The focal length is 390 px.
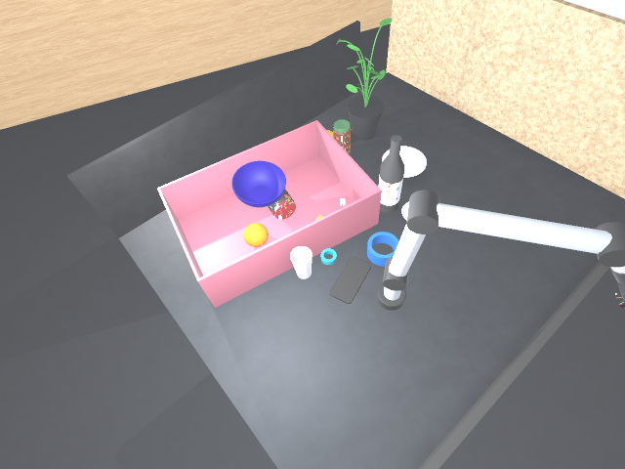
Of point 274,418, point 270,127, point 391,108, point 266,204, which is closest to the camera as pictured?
point 274,418

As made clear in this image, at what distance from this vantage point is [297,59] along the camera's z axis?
1.688 m

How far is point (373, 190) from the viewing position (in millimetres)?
1221

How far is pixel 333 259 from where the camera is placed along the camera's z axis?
1237 millimetres

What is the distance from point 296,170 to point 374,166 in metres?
0.299

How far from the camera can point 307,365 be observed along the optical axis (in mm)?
1069

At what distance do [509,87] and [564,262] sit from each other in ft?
2.145

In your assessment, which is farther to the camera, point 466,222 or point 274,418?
point 274,418

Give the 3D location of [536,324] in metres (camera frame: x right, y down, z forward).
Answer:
(0.628, 0.253, 1.090)

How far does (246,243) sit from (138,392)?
3.950 feet

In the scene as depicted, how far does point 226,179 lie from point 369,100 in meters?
0.637

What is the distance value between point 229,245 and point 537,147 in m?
1.186

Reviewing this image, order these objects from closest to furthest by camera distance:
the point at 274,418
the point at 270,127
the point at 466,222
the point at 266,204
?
the point at 466,222 < the point at 274,418 < the point at 266,204 < the point at 270,127

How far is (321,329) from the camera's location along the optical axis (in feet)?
3.693

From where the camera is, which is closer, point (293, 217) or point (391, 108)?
point (293, 217)

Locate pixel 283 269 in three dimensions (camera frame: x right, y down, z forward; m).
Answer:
(-0.091, 0.110, 1.230)

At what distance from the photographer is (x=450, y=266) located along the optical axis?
1214mm

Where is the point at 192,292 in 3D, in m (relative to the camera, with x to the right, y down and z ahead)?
(-0.377, 0.183, 1.225)

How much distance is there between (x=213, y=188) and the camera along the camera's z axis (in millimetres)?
1373

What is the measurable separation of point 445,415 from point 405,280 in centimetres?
34.8

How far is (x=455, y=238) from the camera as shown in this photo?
1271 mm

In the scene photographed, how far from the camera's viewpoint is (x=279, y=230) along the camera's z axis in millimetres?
1338

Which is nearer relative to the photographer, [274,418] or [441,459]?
[441,459]
